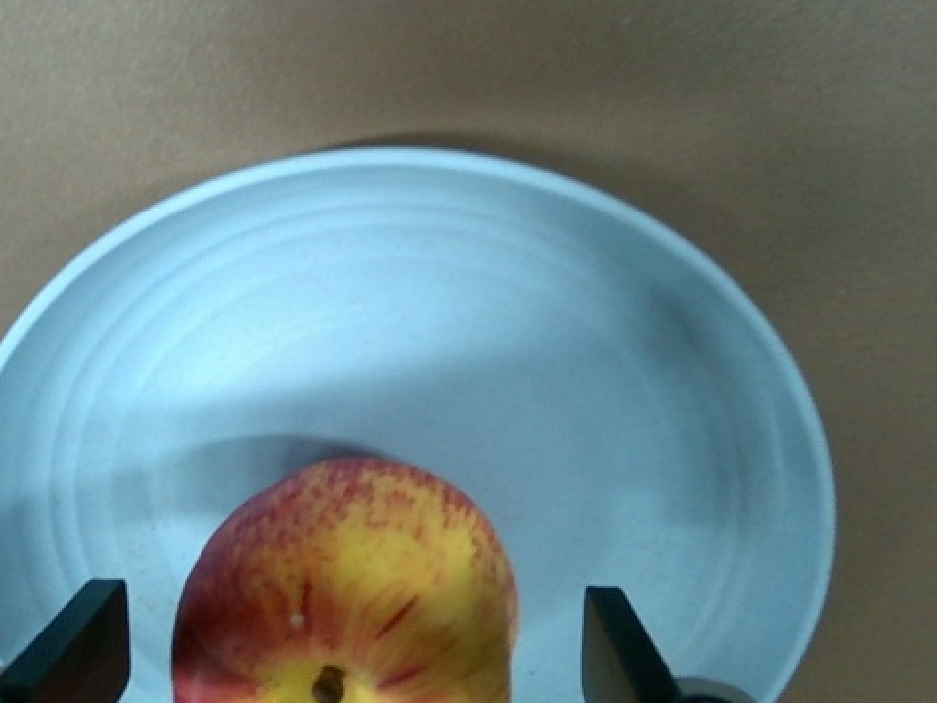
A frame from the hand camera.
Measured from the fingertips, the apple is 3.1 cm away.
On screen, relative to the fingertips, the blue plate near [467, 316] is higher.
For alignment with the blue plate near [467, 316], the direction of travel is right.
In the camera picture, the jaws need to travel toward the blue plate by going up.
